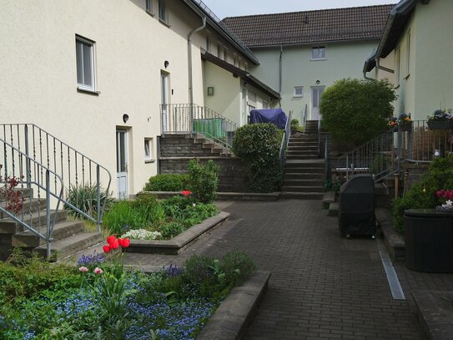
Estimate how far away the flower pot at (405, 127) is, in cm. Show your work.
Edges: (398, 126), (412, 126)
Physical size ≈ 31.7 cm
Apparent size = 412 - 398 = 14 px
Focal length ≈ 450 px
Distance = focal length × physical size / apparent size = 450 × 31.7 / 14 = 1018.9 cm
